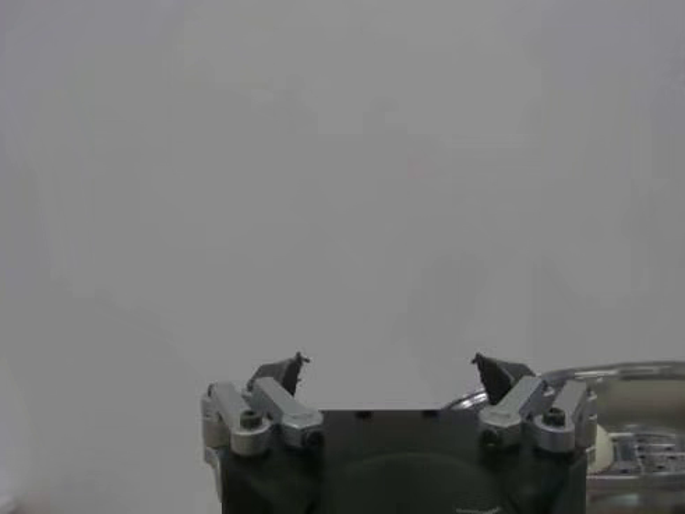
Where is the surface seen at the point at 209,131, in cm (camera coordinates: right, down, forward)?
(-20.0, -18.9, 70.9)

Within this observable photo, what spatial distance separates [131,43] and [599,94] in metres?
0.74

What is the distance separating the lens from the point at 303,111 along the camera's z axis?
715mm

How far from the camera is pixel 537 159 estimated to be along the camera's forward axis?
72.4 cm

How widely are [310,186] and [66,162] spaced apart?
36.3cm

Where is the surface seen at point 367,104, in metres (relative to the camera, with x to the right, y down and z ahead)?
(0.040, -0.237, 0.718)

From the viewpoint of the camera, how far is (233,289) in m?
0.70

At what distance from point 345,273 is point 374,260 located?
0.05 metres

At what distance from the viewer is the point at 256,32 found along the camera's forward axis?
2.350 feet

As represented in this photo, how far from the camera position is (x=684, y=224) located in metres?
0.73

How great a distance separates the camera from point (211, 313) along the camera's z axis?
2.288 ft

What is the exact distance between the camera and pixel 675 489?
234 mm

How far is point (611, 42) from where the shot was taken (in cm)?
74.1

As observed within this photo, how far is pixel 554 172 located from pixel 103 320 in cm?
73.2

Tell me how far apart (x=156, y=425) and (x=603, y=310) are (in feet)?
2.32

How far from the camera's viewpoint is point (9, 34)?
0.70 metres

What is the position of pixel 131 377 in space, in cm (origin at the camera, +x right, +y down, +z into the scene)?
(-31.2, 17.9, 69.2)

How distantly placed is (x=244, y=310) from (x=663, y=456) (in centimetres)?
54.2
